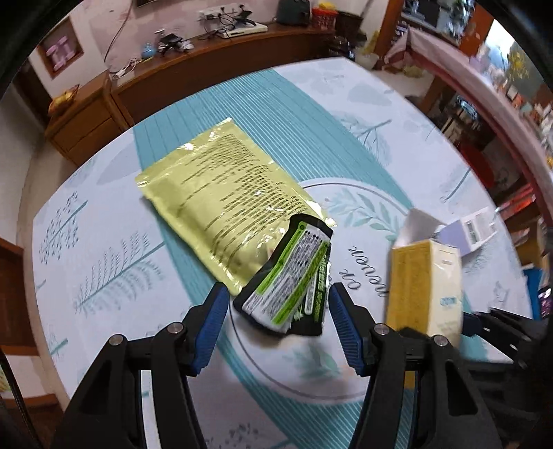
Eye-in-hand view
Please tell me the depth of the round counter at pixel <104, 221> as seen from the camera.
~6.7in.
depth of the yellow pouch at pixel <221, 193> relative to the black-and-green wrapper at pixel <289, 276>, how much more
~1.2in.
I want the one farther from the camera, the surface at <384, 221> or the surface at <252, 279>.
The surface at <384, 221>.
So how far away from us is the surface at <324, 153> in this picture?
~8.0in.
